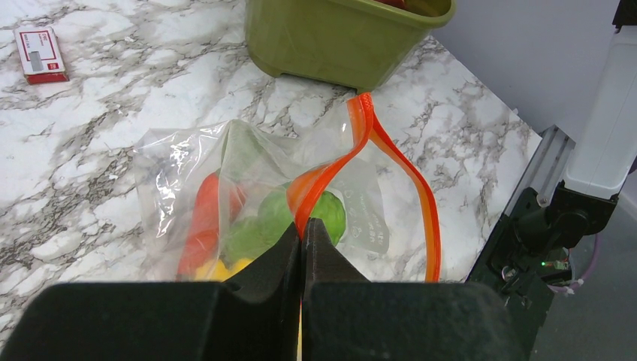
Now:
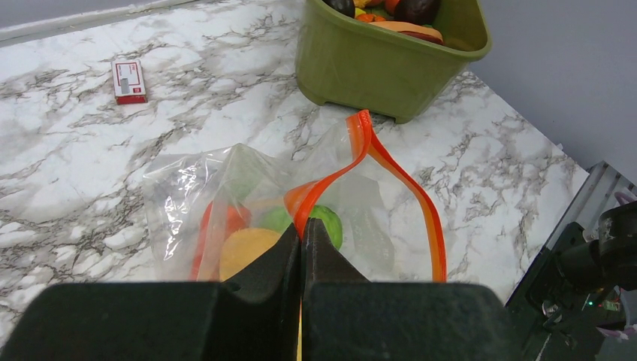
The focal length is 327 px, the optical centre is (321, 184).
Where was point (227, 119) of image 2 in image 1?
[170, 98]
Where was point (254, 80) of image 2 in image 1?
[198, 51]
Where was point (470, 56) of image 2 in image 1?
[434, 22]
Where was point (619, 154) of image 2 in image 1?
[568, 118]
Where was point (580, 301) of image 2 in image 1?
[534, 263]
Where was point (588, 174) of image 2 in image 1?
[541, 139]
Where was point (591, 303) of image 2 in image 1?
[543, 264]
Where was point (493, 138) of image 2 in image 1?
[454, 105]
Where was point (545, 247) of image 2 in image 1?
[504, 214]
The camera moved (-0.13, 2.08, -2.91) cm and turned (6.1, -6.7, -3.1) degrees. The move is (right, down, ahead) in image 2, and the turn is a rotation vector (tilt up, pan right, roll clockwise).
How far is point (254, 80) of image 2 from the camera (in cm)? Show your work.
Same point in image 1: (198, 51)
Lens distortion: small
With the camera's turn undone = (198, 51) rotated by (-6.1, 6.7, 3.1) degrees = (249, 89)
Disparity in y = 89 − 80 = 9 px, too small to triangulate
Depth ≈ 52.8 cm
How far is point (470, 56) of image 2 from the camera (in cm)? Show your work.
Same point in image 1: (434, 22)
Lens distortion: small
With the camera's turn undone = (434, 22) rotated by (-6.1, 6.7, 3.1) degrees = (480, 64)
Disparity in x = 480 − 470 = 10 px
Pixels from centre = 480 − 321 = 159 px
Depth = (focal length × move right − pixels from centre × move ahead) ÷ disparity = (327 × (-0.13) − 159 × (-2.91)) ÷ 10 = (-42.51 − (-462.69)) ÷ 10 = 420.18 ÷ 10 = 42.0 cm
